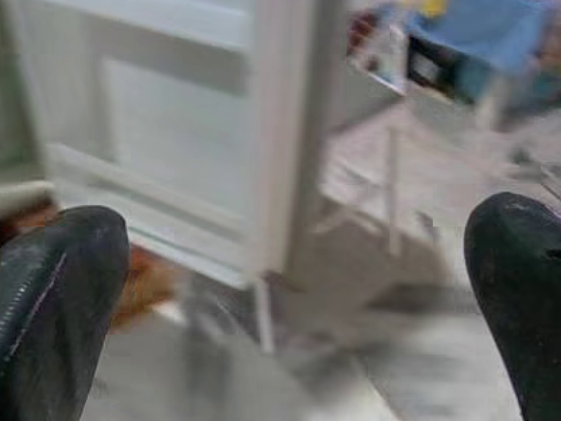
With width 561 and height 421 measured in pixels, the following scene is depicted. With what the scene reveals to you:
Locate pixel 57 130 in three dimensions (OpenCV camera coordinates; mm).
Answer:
(-322, -115, 782)

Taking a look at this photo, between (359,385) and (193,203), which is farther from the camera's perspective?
(359,385)

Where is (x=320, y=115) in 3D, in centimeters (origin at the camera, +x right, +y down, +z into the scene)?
(4.5, -11.0, 64.0)

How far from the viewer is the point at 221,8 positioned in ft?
2.044

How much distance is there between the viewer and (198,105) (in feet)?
2.302

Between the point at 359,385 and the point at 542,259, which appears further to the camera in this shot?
the point at 359,385

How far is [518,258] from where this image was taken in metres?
0.084

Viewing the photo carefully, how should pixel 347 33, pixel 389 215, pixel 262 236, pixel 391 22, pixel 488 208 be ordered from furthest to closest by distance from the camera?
pixel 389 215
pixel 391 22
pixel 262 236
pixel 347 33
pixel 488 208

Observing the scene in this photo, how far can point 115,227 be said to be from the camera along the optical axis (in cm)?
9.5

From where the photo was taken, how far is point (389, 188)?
1163 millimetres

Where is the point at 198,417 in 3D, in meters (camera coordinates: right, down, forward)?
(-0.135, 0.341, 0.908)

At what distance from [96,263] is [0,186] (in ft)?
3.187

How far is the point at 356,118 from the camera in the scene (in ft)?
3.012

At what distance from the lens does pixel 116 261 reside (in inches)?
3.75

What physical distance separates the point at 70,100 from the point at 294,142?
0.339m

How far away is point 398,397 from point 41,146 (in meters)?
0.716

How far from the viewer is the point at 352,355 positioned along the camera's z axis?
3.367 ft

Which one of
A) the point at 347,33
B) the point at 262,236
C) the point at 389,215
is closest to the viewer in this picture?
the point at 347,33

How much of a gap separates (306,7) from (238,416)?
66.5 cm

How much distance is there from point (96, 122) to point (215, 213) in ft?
0.756

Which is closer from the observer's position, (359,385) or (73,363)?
(73,363)

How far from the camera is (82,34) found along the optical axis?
69.9 cm

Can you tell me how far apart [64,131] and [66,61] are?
10.8cm
